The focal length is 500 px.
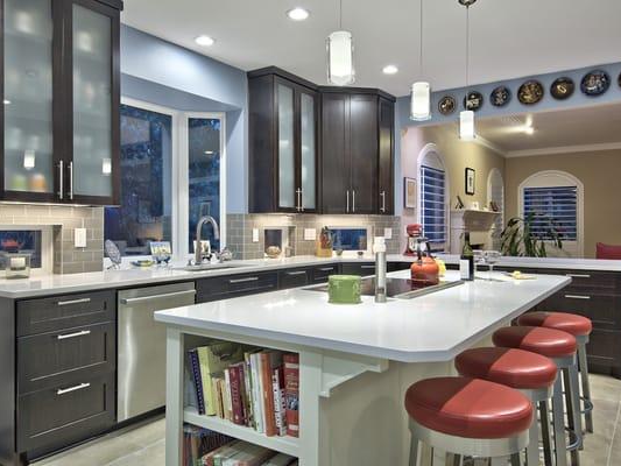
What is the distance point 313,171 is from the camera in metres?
5.06

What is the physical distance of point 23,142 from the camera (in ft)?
8.95

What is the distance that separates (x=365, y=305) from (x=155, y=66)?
2.71 meters

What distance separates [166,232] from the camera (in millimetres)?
4323

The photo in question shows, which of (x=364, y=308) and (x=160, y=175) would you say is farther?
(x=160, y=175)

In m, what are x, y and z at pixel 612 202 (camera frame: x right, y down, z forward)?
(5.28, -0.54, 8.74)

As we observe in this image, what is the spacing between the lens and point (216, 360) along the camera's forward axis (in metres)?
1.82

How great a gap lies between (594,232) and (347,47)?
27.2ft

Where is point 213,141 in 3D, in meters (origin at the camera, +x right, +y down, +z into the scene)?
(-0.91, -0.86, 4.68)

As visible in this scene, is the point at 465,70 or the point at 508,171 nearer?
the point at 465,70

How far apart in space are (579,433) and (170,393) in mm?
2004

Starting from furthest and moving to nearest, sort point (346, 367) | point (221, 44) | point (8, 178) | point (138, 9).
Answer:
point (221, 44) → point (138, 9) → point (8, 178) → point (346, 367)

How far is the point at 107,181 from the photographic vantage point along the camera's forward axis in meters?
3.16

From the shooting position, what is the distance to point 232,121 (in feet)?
15.2

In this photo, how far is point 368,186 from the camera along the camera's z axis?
529cm

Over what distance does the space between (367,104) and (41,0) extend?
323 centimetres

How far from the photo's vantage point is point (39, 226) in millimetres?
3156

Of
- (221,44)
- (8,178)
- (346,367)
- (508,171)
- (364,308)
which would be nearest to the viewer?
(346,367)

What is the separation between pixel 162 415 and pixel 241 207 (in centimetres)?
202

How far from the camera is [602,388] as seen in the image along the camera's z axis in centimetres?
365

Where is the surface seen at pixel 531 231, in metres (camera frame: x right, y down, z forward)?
(4.23, -0.03, 9.54)

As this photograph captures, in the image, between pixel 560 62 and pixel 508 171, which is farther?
pixel 508 171

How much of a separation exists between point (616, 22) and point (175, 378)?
3754 mm
